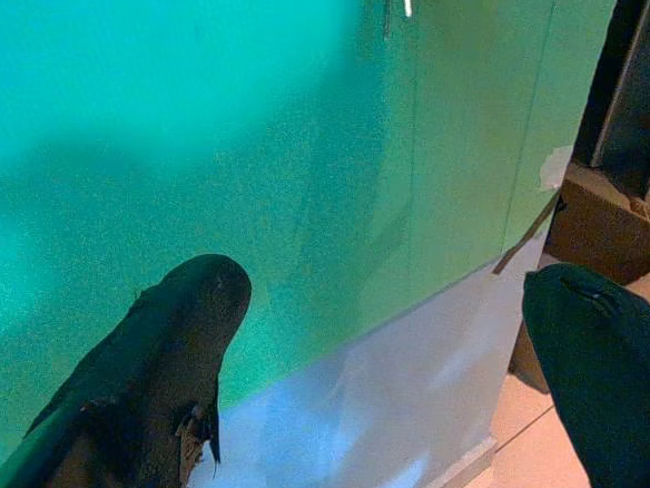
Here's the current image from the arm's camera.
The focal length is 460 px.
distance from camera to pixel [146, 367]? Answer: 6.3 centimeters
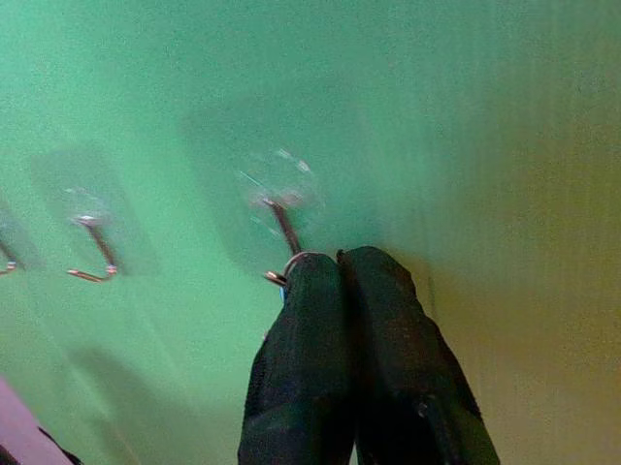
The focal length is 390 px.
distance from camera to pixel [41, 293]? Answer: 20.4 centimeters
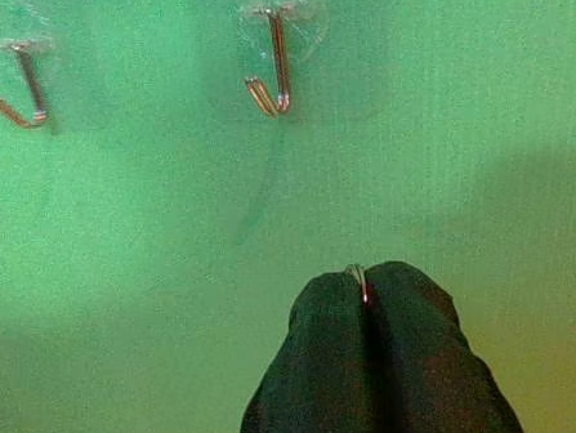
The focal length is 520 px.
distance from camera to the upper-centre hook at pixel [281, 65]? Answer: 13.0 centimeters
